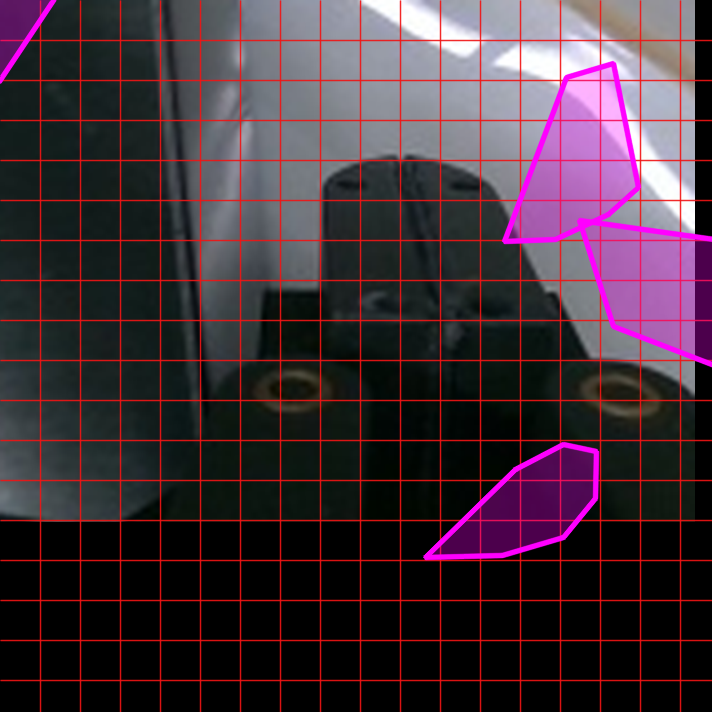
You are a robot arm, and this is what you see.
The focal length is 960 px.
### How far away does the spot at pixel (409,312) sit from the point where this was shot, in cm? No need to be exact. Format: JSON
{"result_cm": 8}

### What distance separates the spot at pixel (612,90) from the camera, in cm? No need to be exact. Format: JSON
{"result_cm": 15}

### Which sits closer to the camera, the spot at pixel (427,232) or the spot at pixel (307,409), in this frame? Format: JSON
{"result": "spot at pixel (307,409)"}

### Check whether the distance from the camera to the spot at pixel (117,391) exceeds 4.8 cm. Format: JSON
{"result": true}

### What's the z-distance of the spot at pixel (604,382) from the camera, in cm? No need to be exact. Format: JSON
{"result_cm": 7}

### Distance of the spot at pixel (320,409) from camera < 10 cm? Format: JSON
{"result": true}

